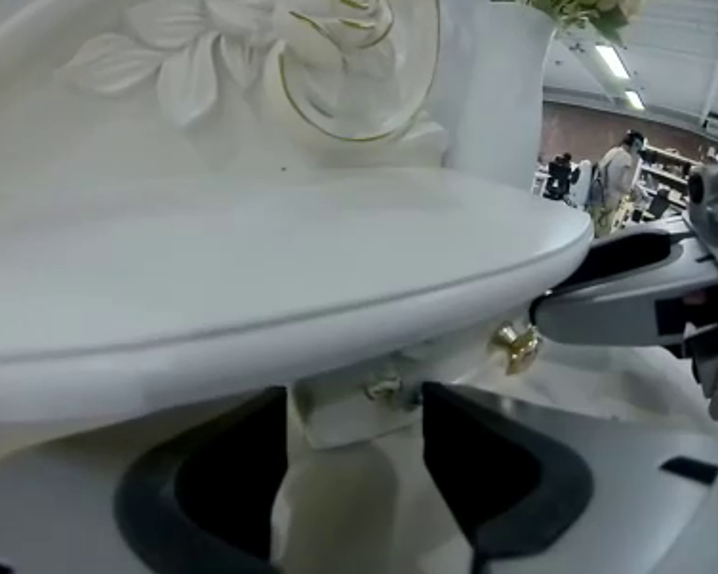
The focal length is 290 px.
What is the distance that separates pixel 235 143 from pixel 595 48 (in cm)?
437.3

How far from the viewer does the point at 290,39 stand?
0.353ft

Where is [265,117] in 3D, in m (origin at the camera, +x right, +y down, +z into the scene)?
(-0.049, -0.088, 0.131)

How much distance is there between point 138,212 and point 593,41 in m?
4.303

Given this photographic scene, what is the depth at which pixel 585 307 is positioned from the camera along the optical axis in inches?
4.79

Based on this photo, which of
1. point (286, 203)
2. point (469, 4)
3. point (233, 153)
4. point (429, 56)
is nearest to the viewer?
point (286, 203)

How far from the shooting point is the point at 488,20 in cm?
16.3

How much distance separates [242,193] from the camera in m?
0.109

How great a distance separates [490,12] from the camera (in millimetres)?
158

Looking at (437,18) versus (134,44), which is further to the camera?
(437,18)

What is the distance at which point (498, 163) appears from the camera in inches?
8.56

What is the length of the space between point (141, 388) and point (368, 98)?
0.184m

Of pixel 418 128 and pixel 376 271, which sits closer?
pixel 376 271

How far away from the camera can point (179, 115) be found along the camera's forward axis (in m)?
0.108

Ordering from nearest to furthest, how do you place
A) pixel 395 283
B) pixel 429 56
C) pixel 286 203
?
pixel 395 283
pixel 286 203
pixel 429 56

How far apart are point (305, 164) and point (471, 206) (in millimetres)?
97

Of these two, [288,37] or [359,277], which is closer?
[359,277]

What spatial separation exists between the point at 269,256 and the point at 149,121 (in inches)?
4.28

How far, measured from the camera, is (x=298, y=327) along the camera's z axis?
50 millimetres

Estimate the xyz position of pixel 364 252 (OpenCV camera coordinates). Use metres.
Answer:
(0.001, -0.009, 0.073)

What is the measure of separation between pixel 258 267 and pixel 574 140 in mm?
6071

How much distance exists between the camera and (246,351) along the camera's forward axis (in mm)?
45

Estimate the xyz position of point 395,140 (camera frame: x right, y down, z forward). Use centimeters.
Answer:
(2.5, -10.1, 18.1)
